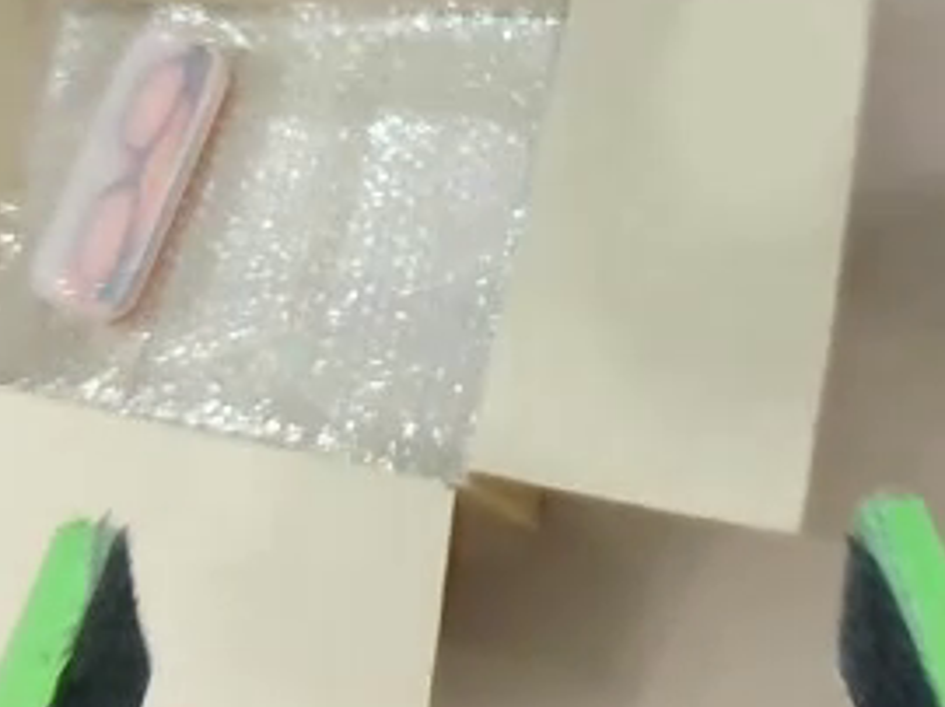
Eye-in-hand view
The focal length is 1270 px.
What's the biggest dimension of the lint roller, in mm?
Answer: The camera can't see the lint roller from here.
